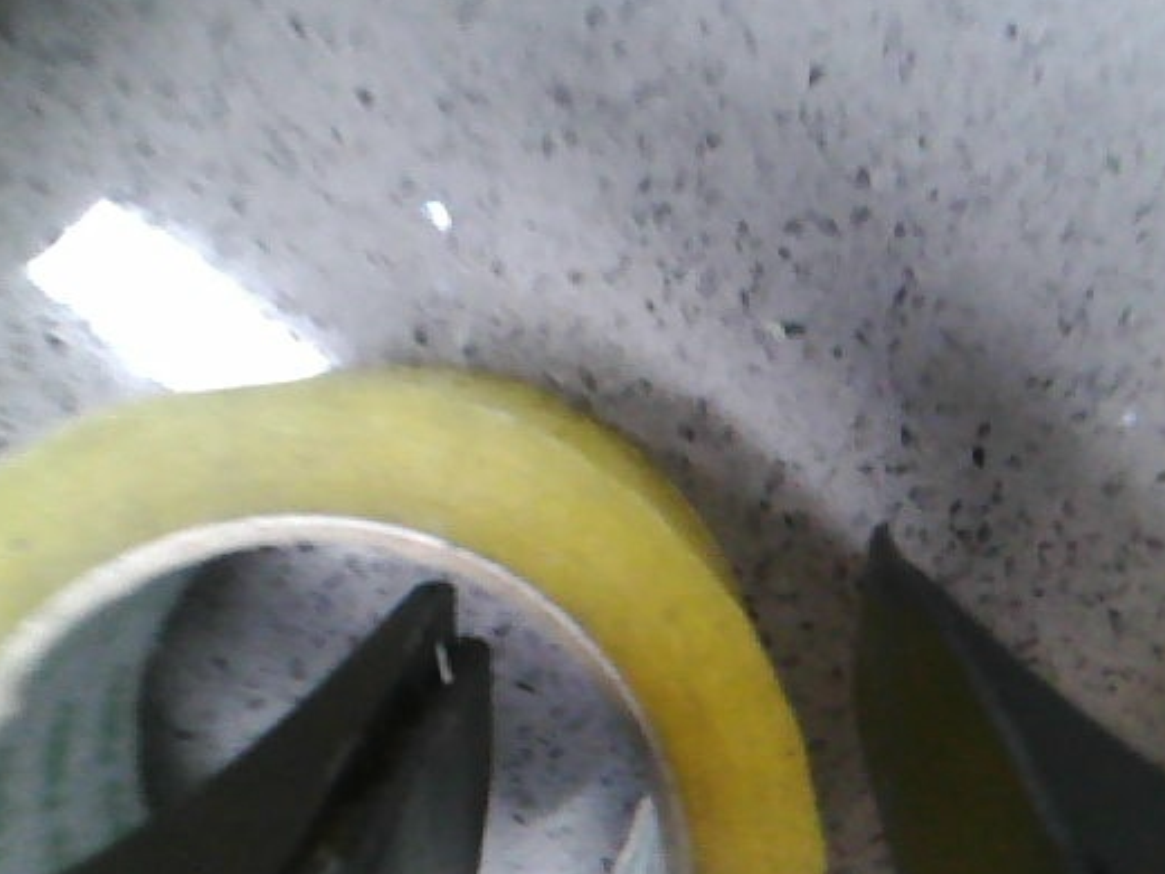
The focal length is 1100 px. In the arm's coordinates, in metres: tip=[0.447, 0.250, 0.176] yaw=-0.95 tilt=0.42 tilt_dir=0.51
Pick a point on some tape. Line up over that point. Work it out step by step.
Tape: at (481, 463)
Going straight down, the gripper lands at: (674, 655)
Offset right in the image ≈ -0.020 m
Offset up in the image ≈ 0.020 m
Image right, in the arm's axes = (cos(yaw), sin(yaw)) = (cos(-0.95), sin(-0.95)) = (0.582, -0.813)
Image up, in the arm's axes = (-sin(yaw), cos(yaw)) = (0.813, 0.582)
Move = offset right × image right + offset up × image up = -0.020 × (0.582, -0.813) + 0.020 × (0.813, 0.582) = (0.005, 0.028) m
Target = tip + move = (0.447, 0.250) + (0.005, 0.028) = (0.452, 0.278) m
Length of the move = √(0.005² + 0.028²) = 0.028 m
Lined up to begin with (within 0.02 m)? 0.028 ≥ 0.02, so no
